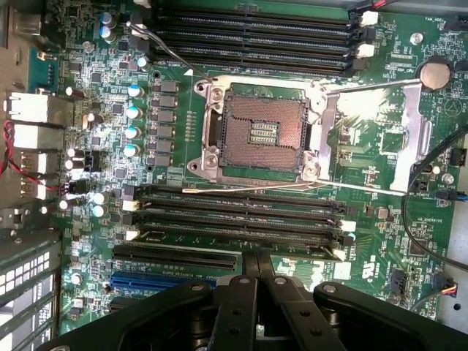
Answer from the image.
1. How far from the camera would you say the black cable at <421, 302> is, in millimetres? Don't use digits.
two hundred eight millimetres
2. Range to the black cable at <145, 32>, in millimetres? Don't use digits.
one hundred eighty-four millimetres
